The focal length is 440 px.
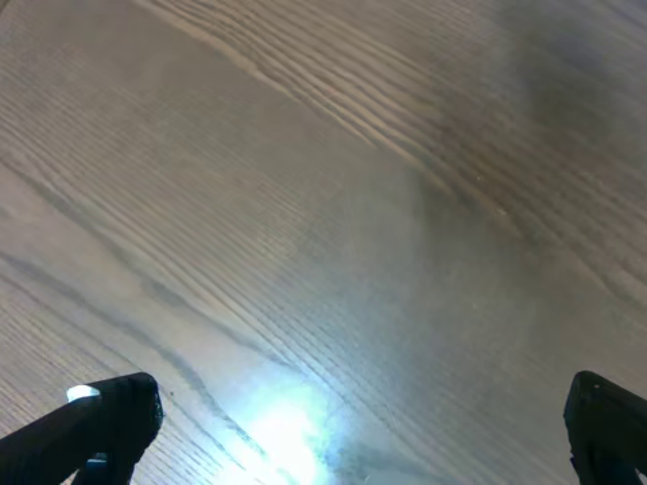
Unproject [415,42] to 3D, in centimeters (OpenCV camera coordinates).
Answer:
(7.8, -16.9, 36.4)

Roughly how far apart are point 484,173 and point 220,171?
0.22 meters

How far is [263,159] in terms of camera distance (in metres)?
0.37

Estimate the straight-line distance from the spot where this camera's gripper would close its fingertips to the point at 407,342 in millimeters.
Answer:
252

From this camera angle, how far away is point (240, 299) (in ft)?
1.18

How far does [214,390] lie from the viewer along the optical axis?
35.5 cm

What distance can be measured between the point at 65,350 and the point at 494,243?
36.7cm

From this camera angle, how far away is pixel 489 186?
1.115ft

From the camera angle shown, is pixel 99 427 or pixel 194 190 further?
pixel 194 190

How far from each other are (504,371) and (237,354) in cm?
20.8

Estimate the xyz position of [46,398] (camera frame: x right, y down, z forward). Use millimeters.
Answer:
(-233, 132, 378)

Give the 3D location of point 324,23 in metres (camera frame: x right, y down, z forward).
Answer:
(0.001, -0.190, 0.380)

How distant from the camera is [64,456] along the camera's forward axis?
7.5 centimetres

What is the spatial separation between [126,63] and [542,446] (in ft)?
1.55

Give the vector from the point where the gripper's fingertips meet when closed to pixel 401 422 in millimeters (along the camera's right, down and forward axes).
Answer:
(55, 103, 234)

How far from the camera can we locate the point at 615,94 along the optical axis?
1.091ft

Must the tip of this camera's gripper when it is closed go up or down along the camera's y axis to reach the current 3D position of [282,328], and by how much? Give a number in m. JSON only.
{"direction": "down", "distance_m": 0.035}

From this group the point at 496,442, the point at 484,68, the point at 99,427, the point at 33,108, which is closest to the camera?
the point at 99,427

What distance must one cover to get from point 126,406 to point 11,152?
1.379 ft

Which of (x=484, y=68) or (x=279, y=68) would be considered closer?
(x=484, y=68)

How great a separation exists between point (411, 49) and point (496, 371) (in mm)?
269

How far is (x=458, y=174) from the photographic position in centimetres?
34.5

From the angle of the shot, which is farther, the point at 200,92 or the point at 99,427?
the point at 200,92

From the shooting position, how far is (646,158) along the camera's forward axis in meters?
0.32

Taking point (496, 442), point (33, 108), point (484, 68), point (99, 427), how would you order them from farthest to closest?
point (33, 108) > point (484, 68) > point (496, 442) > point (99, 427)

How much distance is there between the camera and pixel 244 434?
34.7cm

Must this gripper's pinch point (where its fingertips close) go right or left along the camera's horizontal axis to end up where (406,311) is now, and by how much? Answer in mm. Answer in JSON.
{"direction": "right", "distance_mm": 61}
